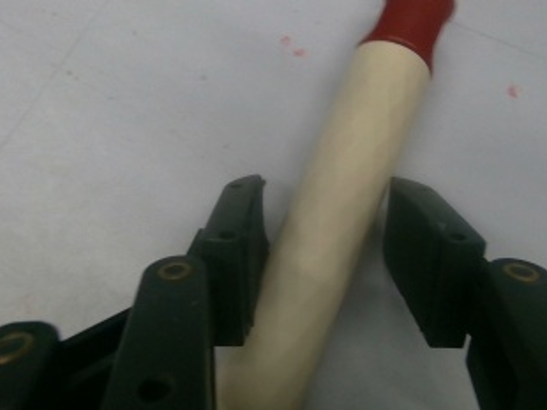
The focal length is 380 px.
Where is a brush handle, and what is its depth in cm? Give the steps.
Location: (344, 189)
Edges: (300, 183), (374, 213)
Size in the image = sqrt((374 - 300)^2 + (213 - 183)^2) = 80 px
Actual size ≈ 1.9 cm
Distance from the camera = focal length * actual size / size in the image = 380 * 1.9 / 80 = 9.0 cm
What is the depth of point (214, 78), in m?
0.120
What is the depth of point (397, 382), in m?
0.101
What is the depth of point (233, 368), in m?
0.082
